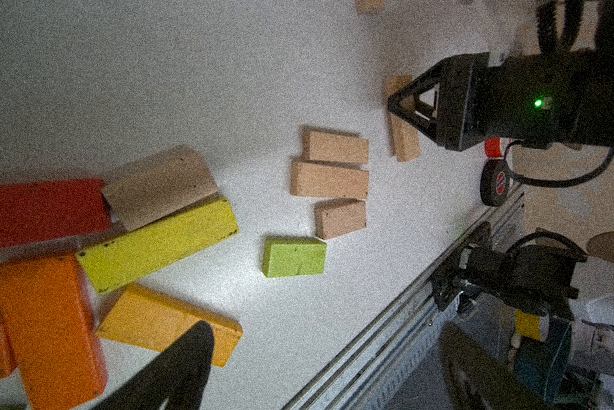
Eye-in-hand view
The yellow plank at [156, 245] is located 13.1 cm from the end effector's fingertips.
